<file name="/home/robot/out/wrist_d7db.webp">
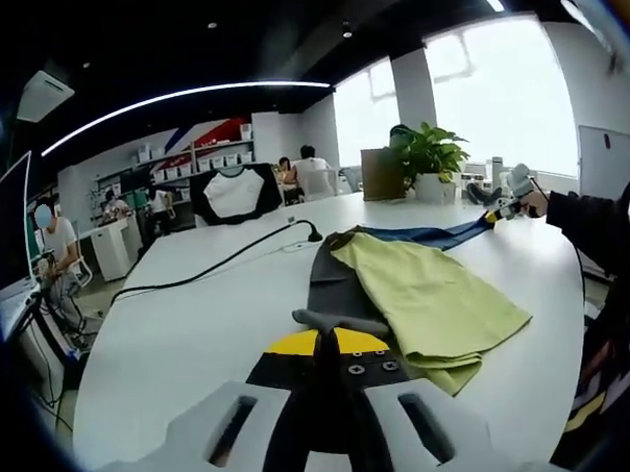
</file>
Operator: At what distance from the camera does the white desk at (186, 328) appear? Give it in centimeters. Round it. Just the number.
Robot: 26
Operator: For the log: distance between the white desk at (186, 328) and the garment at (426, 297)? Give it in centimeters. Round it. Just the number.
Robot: 34
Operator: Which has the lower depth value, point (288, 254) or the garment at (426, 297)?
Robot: garment at (426, 297)
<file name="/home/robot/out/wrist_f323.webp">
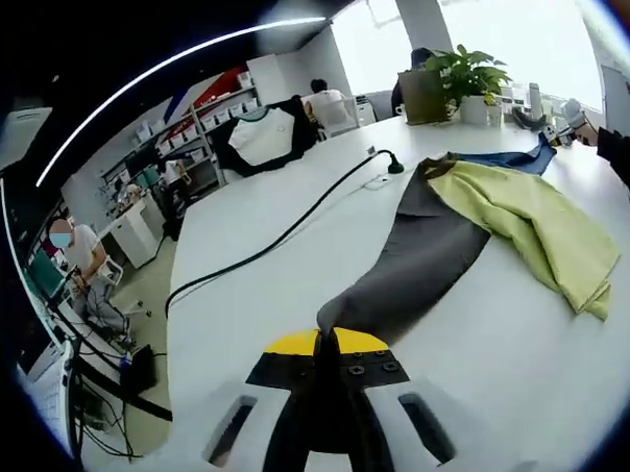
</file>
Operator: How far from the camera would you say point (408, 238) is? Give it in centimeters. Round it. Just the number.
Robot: 26
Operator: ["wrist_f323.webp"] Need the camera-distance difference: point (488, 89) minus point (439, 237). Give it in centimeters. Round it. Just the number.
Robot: 28
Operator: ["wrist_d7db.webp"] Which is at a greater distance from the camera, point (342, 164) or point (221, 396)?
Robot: point (342, 164)
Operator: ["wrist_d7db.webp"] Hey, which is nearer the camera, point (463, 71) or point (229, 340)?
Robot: point (229, 340)
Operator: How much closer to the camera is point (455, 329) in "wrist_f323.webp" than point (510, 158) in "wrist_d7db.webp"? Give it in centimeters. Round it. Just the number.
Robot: 132
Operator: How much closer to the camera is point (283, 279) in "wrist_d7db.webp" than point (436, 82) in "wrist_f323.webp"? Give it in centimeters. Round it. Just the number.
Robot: 27
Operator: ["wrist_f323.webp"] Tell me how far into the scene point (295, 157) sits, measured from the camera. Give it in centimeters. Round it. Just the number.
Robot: 81
